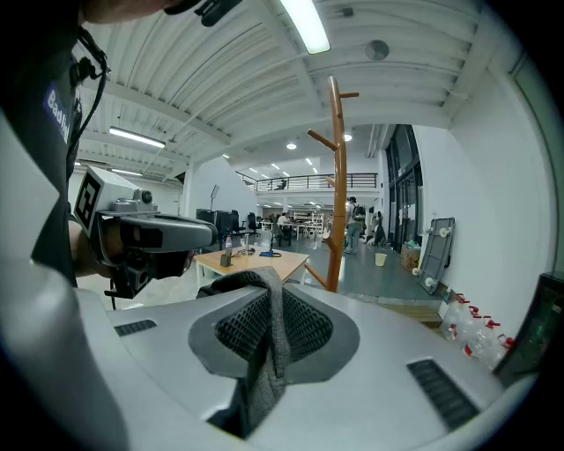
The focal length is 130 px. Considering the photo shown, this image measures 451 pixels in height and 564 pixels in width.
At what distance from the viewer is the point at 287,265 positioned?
1.294 metres

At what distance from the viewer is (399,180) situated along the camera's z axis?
9.914 ft

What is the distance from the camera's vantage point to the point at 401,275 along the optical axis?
186.1 centimetres

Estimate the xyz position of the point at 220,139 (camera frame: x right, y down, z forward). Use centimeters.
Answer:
(-121.5, -167.6, 229.2)

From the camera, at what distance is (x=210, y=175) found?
12.290ft

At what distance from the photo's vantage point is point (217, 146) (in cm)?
264.8

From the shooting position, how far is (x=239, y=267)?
1.147 metres

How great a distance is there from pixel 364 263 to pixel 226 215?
4339 mm

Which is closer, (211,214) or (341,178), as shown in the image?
(341,178)

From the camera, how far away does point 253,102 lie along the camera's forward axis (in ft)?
5.094

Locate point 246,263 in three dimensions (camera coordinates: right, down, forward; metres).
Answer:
(-0.341, 0.401, 1.248)

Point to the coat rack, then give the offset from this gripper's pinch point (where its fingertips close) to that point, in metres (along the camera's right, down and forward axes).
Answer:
(337, 185), offset (0.153, -0.151, 0.221)

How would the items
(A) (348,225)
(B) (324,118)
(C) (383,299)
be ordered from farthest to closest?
(A) (348,225)
(B) (324,118)
(C) (383,299)

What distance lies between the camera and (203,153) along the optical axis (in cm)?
290.6

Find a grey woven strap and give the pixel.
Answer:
(278, 339)

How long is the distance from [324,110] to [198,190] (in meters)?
3.644

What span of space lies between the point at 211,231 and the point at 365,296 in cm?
201.1

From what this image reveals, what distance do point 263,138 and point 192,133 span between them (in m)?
1.555

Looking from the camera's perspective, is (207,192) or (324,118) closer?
(324,118)
